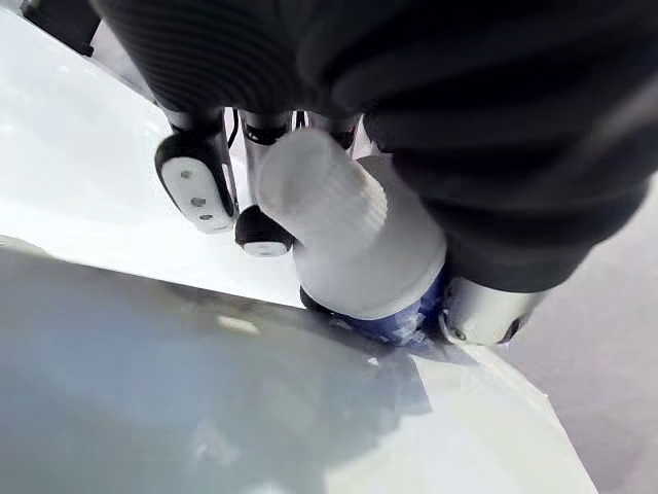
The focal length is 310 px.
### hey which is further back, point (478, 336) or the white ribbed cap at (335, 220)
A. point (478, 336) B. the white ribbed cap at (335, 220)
A

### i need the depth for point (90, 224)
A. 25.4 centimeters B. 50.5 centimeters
A

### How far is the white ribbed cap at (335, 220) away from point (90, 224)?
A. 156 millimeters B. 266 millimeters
B

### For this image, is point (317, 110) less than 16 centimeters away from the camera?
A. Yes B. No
A

